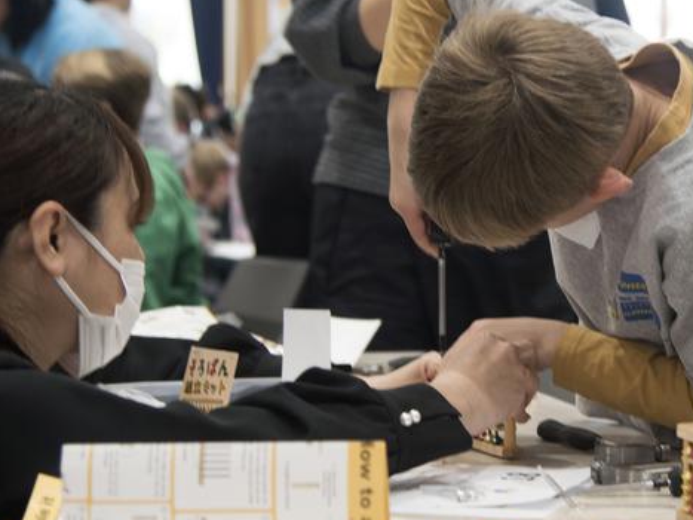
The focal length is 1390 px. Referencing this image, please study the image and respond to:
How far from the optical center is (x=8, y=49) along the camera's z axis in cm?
376

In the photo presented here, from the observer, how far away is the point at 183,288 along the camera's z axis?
13.0ft

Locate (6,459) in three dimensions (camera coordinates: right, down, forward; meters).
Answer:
(-0.29, 0.17, 1.19)

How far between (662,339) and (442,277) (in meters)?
0.67

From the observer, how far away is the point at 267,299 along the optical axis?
3.28 m

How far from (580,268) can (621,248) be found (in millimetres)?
142

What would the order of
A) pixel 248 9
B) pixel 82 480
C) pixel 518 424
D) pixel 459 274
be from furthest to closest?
pixel 248 9 → pixel 459 274 → pixel 518 424 → pixel 82 480

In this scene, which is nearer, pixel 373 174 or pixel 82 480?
pixel 82 480

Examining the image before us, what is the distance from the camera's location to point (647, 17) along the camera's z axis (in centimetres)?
1186

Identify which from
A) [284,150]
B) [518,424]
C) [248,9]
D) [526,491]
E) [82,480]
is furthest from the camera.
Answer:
[248,9]

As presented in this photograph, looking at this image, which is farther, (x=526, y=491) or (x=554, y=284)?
(x=554, y=284)

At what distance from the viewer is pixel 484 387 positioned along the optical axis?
1497 mm

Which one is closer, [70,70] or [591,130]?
[591,130]

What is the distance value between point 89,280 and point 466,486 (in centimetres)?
48

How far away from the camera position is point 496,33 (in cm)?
141

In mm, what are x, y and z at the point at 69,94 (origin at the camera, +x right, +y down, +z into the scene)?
(-302, -180, 1548)

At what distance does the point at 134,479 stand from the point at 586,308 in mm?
807

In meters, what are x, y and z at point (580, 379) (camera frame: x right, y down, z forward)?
(0.27, 0.14, 1.55)

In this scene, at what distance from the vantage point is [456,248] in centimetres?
222

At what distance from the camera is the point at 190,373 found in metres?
1.64

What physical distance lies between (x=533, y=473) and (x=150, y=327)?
103 centimetres

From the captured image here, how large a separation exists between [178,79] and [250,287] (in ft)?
25.0

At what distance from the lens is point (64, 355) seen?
1588 millimetres
